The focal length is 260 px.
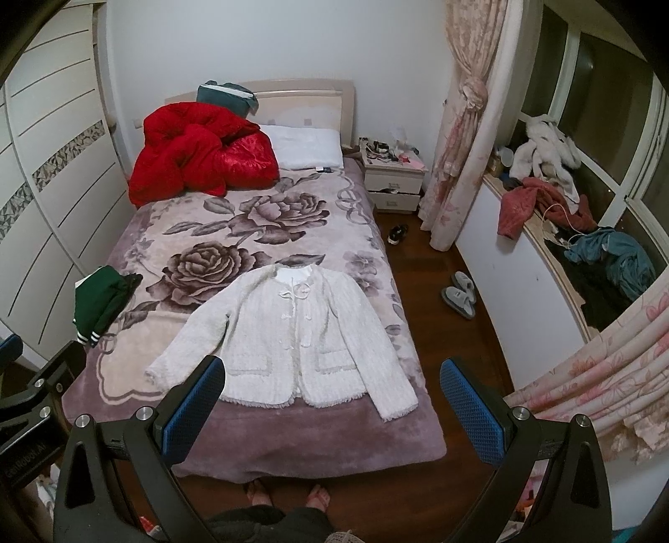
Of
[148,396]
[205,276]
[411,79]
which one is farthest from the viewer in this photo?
[411,79]

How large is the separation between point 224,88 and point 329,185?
1.069 meters

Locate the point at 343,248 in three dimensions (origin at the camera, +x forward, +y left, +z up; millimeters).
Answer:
(1164, -36, 176)

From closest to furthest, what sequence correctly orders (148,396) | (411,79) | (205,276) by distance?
(148,396)
(205,276)
(411,79)

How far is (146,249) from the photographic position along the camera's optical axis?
1.091m

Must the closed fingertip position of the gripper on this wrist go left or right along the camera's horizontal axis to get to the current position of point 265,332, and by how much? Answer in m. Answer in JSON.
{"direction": "left", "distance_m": 0.234}

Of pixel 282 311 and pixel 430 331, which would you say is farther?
pixel 430 331

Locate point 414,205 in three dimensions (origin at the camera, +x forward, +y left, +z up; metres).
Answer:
(2.065, -0.671, 0.693)

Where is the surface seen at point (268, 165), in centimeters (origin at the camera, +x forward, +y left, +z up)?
(137.3, 38.5, 70.7)

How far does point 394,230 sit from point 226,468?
185.7cm

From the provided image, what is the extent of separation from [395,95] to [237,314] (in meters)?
1.903

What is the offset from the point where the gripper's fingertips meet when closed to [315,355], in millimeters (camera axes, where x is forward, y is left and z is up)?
(690, 61, -179)

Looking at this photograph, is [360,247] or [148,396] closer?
[148,396]

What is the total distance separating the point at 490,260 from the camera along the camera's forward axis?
1457mm

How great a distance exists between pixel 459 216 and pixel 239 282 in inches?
58.13

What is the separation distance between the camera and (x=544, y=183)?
1.105m

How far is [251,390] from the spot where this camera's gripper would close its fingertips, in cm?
70.0

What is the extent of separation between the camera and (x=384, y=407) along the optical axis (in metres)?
0.715

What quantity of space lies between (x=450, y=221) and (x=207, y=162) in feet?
5.280

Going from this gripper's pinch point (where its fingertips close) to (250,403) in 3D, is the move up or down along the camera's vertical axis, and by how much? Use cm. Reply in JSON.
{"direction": "down", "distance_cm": 30.7}

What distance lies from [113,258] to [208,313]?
82.0 cm

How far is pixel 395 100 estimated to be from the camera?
1.619 m

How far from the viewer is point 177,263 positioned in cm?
104.1

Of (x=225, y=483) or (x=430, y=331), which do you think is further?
(x=430, y=331)

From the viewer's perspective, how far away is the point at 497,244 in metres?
1.377

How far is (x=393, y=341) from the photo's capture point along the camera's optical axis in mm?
908

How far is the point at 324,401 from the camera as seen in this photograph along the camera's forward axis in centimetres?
72.4
